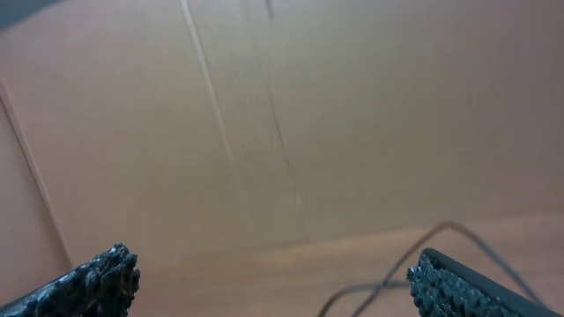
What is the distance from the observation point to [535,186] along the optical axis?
1.752ft

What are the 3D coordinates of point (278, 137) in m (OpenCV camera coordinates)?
(-0.002, -0.044, 0.652)

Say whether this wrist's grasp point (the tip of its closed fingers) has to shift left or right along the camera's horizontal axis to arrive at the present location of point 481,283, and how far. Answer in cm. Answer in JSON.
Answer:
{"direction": "right", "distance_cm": 4.9}

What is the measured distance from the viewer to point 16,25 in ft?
2.563

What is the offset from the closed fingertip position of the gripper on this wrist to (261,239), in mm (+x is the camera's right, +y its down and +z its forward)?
(-46, 172, 625)

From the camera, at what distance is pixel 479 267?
0.443 metres

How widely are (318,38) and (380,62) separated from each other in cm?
13.2

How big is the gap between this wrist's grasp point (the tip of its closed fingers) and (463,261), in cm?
49.9

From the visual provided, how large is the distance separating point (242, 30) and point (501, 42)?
0.494m

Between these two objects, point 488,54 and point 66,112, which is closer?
point 488,54

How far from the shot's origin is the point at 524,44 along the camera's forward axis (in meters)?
0.493

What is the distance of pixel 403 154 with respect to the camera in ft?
1.925

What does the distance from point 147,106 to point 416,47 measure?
2.066 ft

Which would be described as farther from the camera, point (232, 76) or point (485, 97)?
point (232, 76)

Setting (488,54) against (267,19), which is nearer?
(488,54)

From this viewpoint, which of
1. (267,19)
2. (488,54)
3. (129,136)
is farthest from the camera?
(129,136)

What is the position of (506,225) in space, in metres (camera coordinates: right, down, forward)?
(0.415, 0.126, 0.519)

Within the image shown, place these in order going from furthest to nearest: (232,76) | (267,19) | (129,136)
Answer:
(129,136) > (232,76) > (267,19)

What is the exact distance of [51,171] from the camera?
873mm

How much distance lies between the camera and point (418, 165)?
583mm

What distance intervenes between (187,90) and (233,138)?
0.530 feet

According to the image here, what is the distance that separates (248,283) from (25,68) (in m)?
0.867

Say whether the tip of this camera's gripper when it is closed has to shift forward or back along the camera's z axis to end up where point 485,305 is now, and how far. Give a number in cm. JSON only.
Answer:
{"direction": "back", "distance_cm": 3.0}

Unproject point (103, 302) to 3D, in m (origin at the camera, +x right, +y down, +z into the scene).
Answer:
(-0.048, 0.040, 0.077)

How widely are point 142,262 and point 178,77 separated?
556 mm

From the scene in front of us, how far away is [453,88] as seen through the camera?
537 millimetres

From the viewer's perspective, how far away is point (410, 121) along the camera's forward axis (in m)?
0.569
